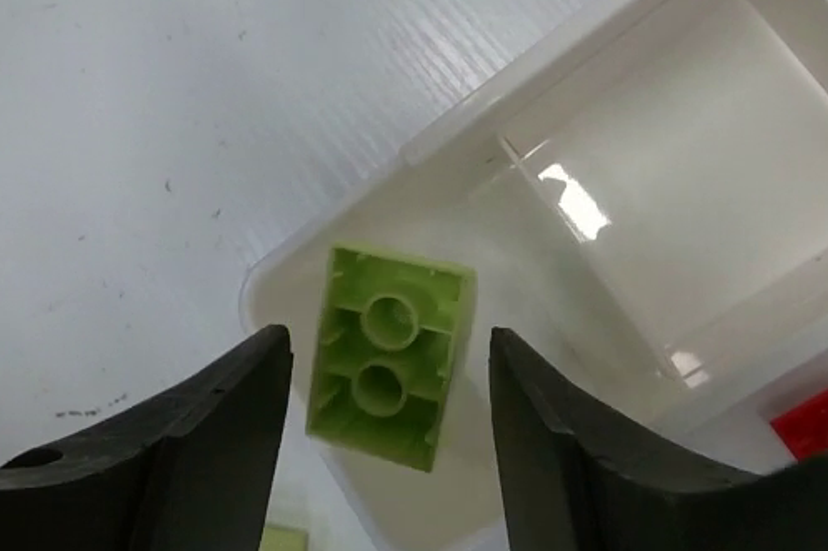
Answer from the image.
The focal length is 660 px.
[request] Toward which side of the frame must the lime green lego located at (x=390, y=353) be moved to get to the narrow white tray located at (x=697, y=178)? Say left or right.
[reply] Right.
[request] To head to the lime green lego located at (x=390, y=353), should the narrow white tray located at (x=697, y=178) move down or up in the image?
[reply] Down.
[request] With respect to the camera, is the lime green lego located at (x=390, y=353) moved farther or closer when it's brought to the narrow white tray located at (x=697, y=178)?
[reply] Farther.
